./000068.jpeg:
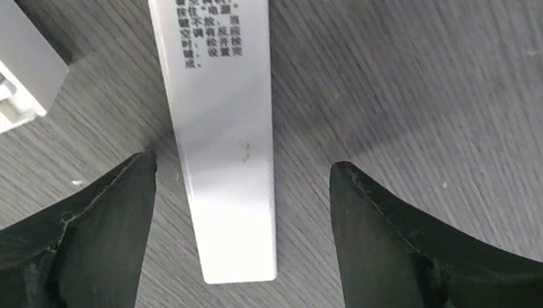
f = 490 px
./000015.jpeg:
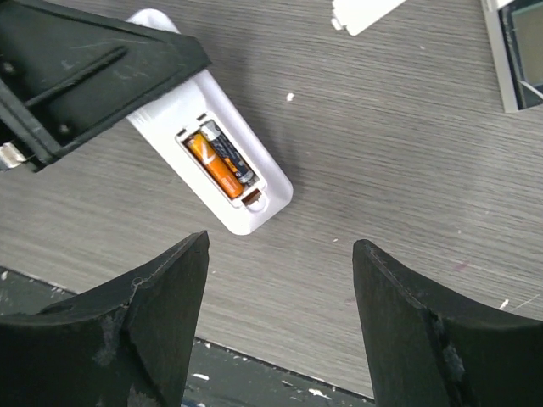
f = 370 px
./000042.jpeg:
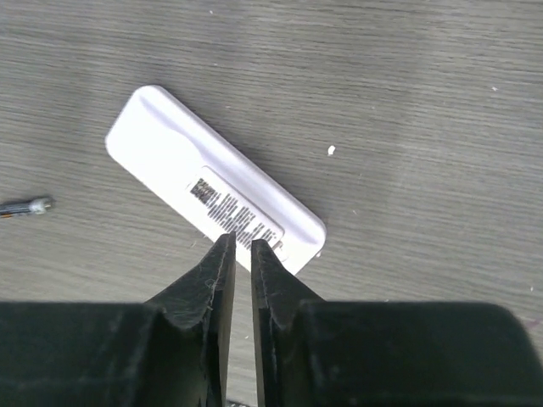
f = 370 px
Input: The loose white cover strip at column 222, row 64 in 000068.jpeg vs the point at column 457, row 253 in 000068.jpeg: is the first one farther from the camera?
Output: yes
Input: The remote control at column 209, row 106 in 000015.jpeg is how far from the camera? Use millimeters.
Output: 197mm
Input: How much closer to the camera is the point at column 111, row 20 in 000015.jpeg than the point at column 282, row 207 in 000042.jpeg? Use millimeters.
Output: 36mm
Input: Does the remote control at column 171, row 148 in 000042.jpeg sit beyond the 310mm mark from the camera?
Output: no
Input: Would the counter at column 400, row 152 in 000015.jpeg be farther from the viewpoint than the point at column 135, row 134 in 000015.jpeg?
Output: no
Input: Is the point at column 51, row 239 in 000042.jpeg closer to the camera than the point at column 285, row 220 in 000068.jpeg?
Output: no
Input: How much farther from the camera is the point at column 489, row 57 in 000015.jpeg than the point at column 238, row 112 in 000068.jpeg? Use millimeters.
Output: 63mm
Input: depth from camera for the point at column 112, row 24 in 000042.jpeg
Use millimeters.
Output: 197mm
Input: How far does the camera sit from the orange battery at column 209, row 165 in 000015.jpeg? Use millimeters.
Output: 208mm
